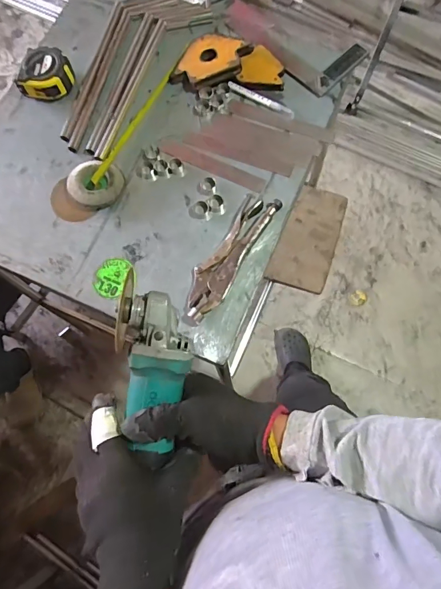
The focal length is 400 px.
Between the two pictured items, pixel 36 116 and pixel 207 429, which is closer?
pixel 207 429

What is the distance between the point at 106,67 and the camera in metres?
0.729

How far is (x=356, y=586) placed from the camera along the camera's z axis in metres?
0.252

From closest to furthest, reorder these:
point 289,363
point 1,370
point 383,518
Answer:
1. point 383,518
2. point 1,370
3. point 289,363

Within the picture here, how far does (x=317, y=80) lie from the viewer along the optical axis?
27.78 inches

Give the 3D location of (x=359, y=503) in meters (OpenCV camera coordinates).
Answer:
(0.118, 0.178, 0.343)

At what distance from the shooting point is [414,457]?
34.1cm

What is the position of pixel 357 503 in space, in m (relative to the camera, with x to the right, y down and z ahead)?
(0.116, 0.177, 0.343)

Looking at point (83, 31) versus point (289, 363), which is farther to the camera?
point (289, 363)

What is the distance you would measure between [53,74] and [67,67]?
1.52 inches

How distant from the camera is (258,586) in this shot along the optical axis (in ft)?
0.940

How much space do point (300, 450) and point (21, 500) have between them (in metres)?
1.395

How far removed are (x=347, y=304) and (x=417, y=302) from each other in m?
0.265

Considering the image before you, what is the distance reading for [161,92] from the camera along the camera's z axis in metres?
0.717

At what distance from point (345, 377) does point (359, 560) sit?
4.043ft

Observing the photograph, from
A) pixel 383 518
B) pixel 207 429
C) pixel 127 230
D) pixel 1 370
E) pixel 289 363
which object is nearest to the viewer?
pixel 383 518

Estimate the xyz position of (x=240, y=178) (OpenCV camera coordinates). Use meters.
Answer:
(0.033, -0.194, 0.677)

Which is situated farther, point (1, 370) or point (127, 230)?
point (1, 370)

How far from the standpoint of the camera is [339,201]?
1.118 metres

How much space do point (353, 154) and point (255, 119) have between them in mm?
1167

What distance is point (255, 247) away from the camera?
24.67 inches

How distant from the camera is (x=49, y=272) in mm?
640

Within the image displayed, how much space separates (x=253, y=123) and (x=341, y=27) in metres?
1.638
